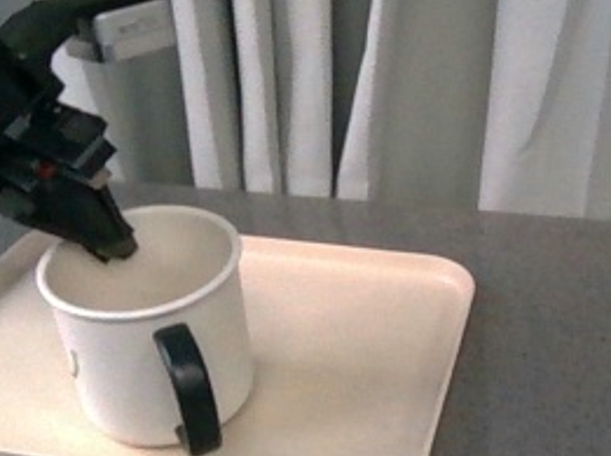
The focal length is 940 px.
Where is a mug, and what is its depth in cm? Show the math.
Pixel: (153, 330)
Opposite edges: (67, 367), (241, 305)
Size in pixels = √((241 - 67)² + (367 - 305)²) = 185 px
Real size ≈ 8.8 cm
Depth = focal length × real size / size in pixels = 940 × 8.8 / 185 = 44.7 cm
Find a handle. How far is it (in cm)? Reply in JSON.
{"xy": [200, 431], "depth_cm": 42.8}
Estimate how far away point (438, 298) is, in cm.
58.2
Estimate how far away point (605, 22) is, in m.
0.569
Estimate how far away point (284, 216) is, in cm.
68.0
